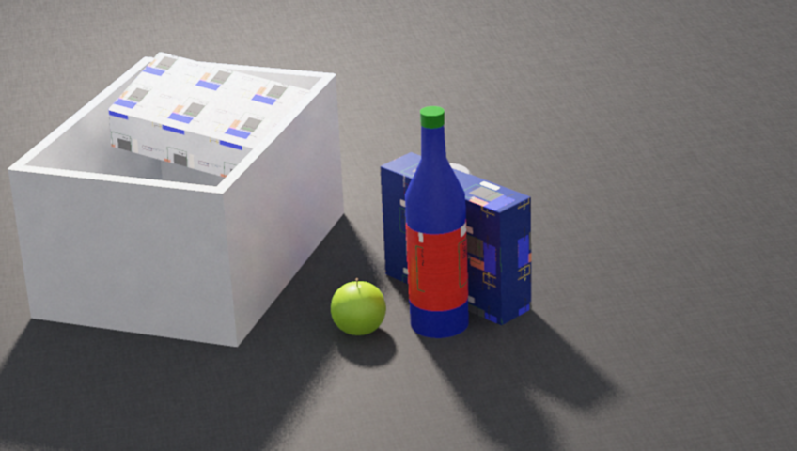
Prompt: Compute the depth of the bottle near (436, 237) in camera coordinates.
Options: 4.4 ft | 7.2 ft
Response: 7.2 ft

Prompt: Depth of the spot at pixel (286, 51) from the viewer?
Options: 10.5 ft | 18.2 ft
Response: 10.5 ft

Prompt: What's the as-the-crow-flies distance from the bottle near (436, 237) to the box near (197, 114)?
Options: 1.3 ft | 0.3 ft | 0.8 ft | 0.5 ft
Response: 1.3 ft

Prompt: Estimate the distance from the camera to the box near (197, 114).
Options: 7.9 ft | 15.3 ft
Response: 7.9 ft

